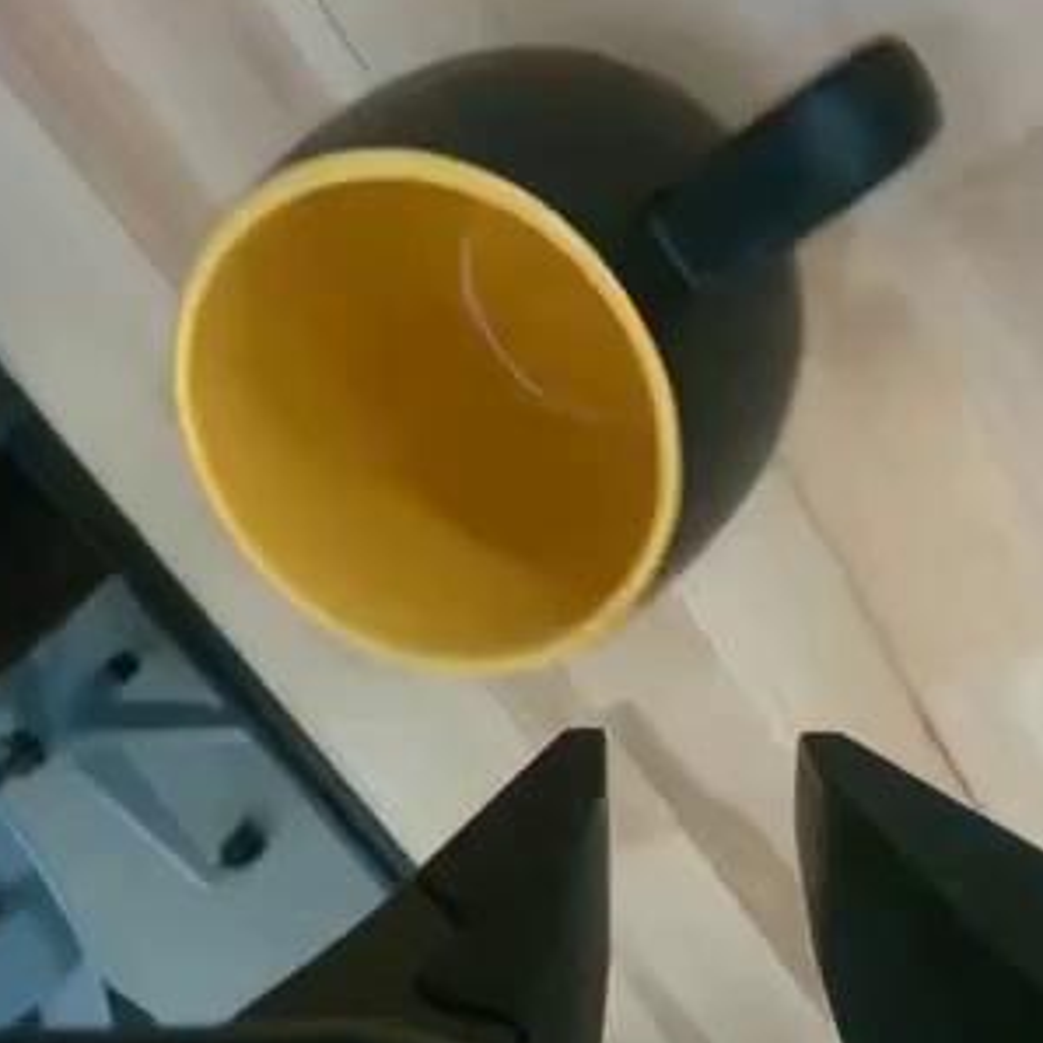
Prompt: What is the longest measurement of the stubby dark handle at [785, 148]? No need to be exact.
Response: Looks like 2 inches.

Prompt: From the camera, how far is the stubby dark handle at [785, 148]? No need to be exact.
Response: 6 inches, roughly.

